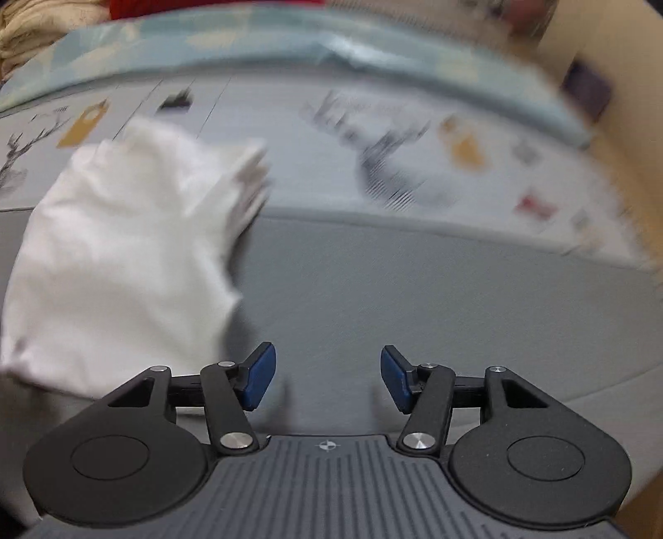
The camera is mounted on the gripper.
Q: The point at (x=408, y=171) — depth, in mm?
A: about 361mm
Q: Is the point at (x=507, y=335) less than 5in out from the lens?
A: no
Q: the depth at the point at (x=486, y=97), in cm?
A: about 55.6cm
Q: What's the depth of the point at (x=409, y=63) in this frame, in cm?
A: about 54.5cm
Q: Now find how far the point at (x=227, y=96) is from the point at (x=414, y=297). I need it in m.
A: about 0.400m
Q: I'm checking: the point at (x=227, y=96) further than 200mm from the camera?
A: yes
